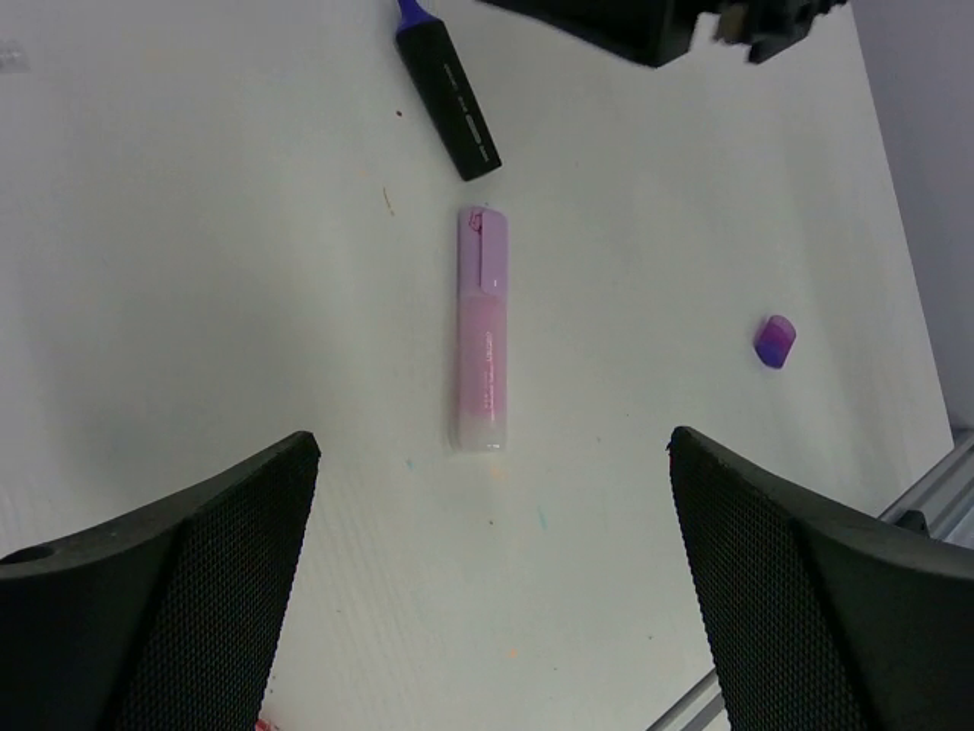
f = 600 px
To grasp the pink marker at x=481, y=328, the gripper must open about 23 millimetres.
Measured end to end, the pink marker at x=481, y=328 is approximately 114 millimetres.
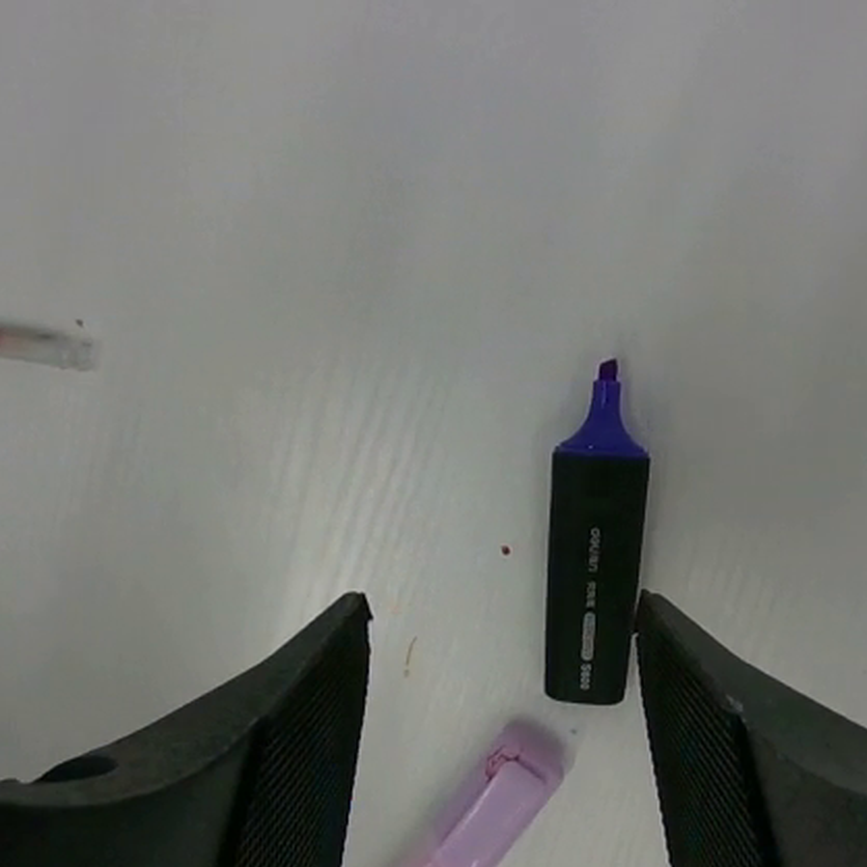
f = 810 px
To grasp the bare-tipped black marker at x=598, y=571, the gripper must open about 27 millimetres.
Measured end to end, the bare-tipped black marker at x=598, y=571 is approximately 100 millimetres.
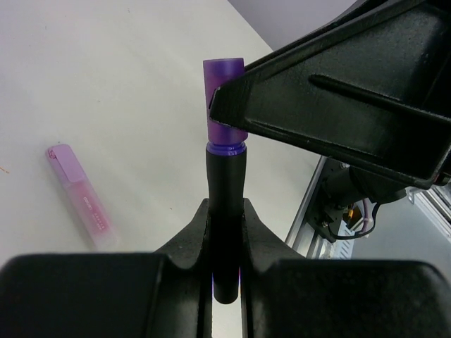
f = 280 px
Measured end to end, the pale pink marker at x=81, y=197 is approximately 111 millimetres.
